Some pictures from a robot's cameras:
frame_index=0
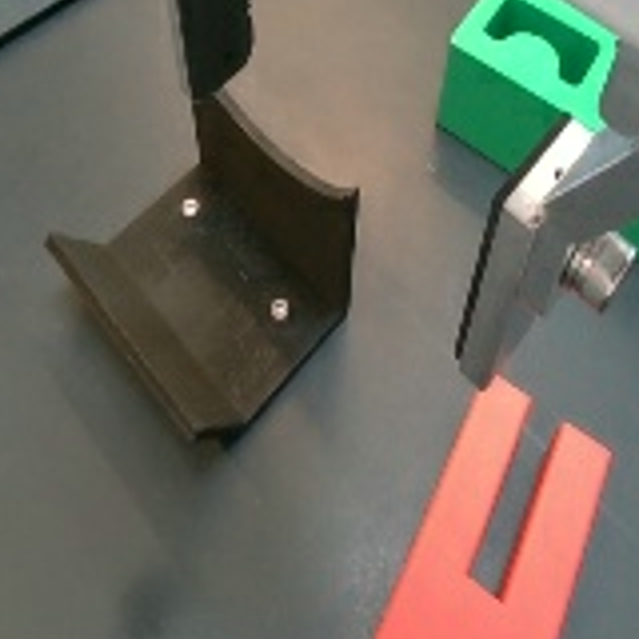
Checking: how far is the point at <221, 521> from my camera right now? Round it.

It's roughly 29 cm from the lens.

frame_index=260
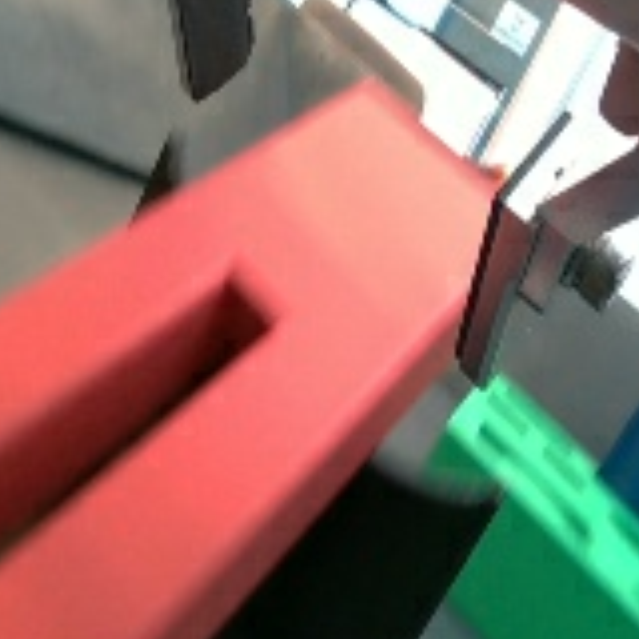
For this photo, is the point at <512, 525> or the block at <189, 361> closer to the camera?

The block at <189, 361>, it seems.

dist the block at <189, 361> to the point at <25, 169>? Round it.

approx 22 cm

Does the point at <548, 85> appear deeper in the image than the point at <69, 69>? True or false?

true

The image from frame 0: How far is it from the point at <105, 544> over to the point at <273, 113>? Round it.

My estimate is 23 cm.

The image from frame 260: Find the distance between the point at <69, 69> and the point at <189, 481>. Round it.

roughly 32 cm

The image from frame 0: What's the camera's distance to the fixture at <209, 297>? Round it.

It's 34 cm away.

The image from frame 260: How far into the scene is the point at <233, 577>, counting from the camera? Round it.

Roughly 11 cm.

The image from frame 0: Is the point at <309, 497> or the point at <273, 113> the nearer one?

The nearer one is the point at <309, 497>.

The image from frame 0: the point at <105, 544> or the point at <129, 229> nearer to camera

Closer: the point at <105, 544>

